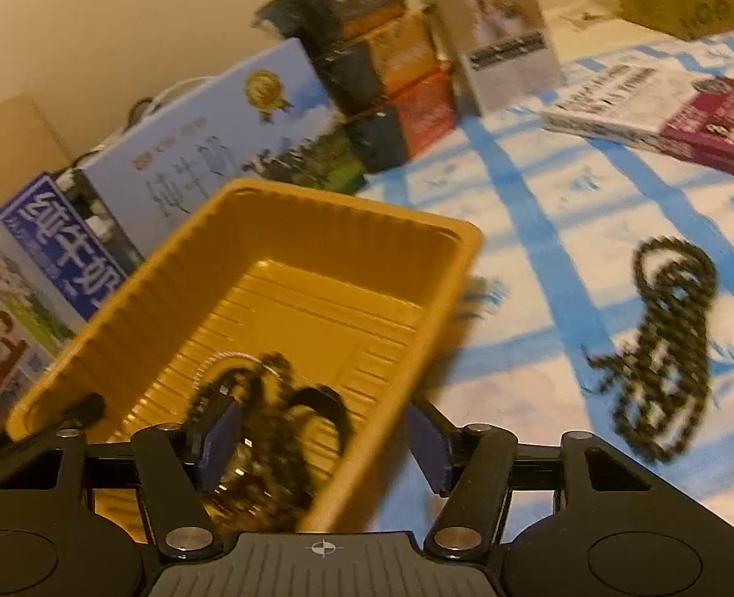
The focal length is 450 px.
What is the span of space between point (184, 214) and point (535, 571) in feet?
1.408

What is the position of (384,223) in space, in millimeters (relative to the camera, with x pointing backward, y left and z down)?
(-320, -12, -53)

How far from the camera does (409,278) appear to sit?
33.3 cm

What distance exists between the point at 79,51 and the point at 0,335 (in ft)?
3.845

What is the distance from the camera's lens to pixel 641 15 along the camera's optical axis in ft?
2.160

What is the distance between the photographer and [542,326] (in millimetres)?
274

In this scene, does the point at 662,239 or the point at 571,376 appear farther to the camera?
the point at 662,239

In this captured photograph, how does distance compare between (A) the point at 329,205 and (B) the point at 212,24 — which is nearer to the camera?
(A) the point at 329,205

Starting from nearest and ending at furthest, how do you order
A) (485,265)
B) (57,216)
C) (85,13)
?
(485,265) < (57,216) < (85,13)

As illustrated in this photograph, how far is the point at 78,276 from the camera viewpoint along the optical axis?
1.376 ft

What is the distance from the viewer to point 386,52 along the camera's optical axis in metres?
0.494

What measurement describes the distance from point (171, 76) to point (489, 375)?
1.247 metres

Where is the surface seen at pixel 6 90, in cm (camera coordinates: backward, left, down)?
(-105.4, 118.7, -70.6)

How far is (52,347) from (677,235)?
0.549 m

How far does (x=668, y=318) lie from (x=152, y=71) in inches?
52.85

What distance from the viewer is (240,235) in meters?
0.375

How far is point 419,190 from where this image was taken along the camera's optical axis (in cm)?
47.9

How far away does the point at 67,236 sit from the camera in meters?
0.414

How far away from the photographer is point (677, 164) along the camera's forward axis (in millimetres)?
329

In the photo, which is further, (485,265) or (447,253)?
(485,265)

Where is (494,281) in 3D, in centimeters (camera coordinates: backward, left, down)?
(-32.4, -9.3, -1.2)

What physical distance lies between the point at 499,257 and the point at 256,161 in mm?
266

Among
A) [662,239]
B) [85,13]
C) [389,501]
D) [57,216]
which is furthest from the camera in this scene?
[85,13]
